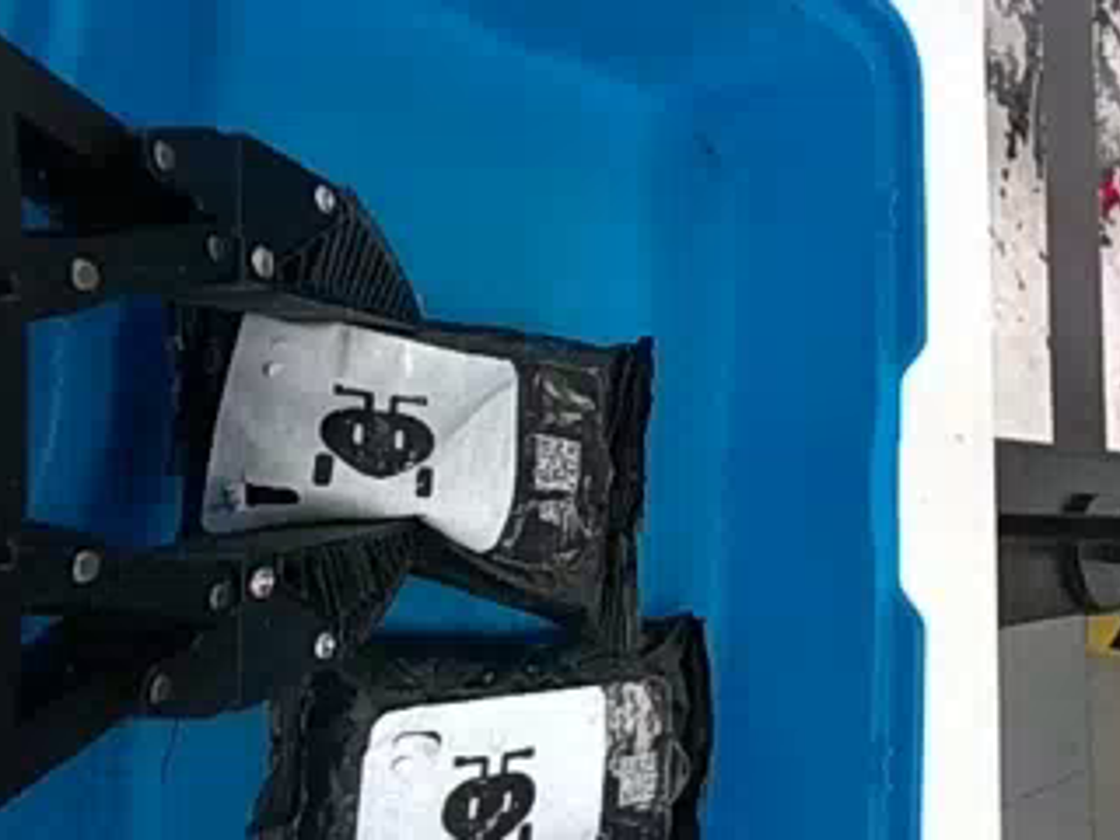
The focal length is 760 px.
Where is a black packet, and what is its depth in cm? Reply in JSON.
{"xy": [432, 740], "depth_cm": 18.5}
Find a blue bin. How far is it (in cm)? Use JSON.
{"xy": [631, 166], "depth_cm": 27.4}
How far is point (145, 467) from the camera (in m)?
0.17
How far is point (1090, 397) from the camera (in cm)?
215.4
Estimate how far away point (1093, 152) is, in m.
2.29
